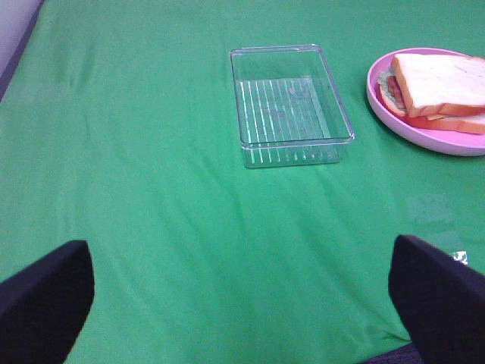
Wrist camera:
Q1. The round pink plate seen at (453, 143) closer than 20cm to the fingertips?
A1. No.

